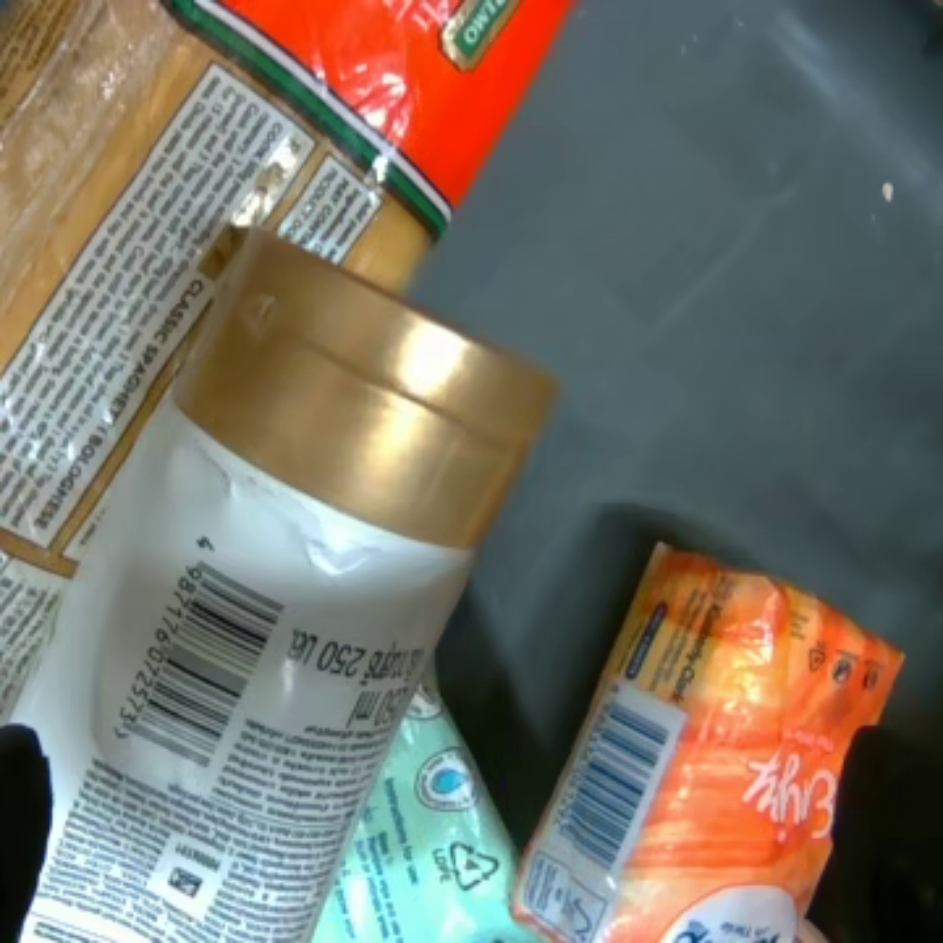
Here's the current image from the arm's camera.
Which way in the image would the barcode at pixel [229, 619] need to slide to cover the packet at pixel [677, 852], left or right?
right

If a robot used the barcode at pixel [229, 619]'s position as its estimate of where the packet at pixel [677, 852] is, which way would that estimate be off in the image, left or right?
left

